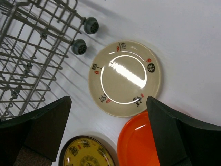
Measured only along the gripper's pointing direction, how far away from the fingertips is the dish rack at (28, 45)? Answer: 271mm
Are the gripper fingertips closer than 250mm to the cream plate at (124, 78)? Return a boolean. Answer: true
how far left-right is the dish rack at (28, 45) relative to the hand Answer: left 261mm
